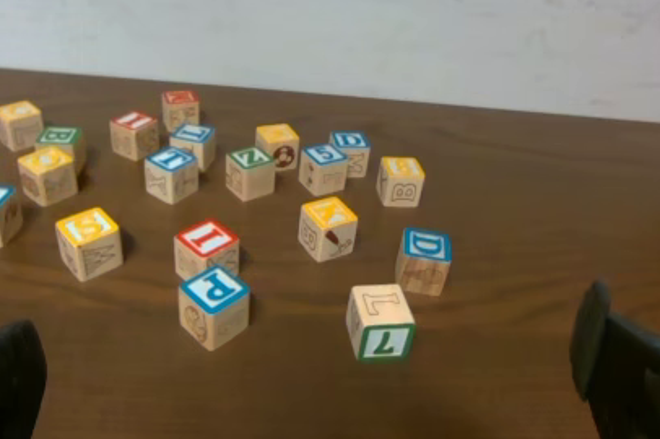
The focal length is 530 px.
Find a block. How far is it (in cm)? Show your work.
Location: (213, 291)
Edge pixels: (188, 331), (240, 279)
Size in the image = √((240 − 188)² + (331 − 279)²) = 74 px
True size ≈ 4.1 cm
Depth = focal length × true size / size in the image = 530 × 4.1 / 74 = 29.4 cm
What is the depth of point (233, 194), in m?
0.43
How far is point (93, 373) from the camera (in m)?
0.28
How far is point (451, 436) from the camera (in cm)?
26.7
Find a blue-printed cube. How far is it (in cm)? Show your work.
Location: (426, 247)
Edge pixels: (418, 291), (429, 230)
Size in the image = √((429 − 418)² + (291 − 230)²) = 62 px
True size ≈ 4.1 cm
Depth = focal length × true size / size in the image = 530 × 4.1 / 62 = 35.0 cm
